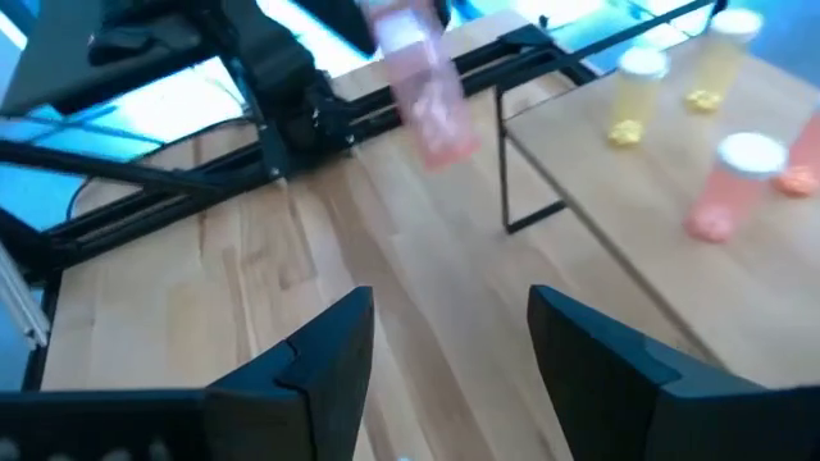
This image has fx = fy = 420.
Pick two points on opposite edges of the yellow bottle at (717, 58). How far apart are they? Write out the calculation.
Real size ≈ 2.8 cm
Opposite edges: (701, 50), (739, 68)
Size in pixels = √((739 - 701)² + (68 - 50)²) = 42 px
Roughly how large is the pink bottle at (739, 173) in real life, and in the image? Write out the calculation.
Real size ≈ 6.4 cm
Opposite edges: (691, 235), (767, 137)
Size in pixels = √((767 - 691)² + (235 - 137)²) = 124 px
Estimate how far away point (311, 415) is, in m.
0.061
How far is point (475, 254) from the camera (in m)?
0.435
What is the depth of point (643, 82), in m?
0.252
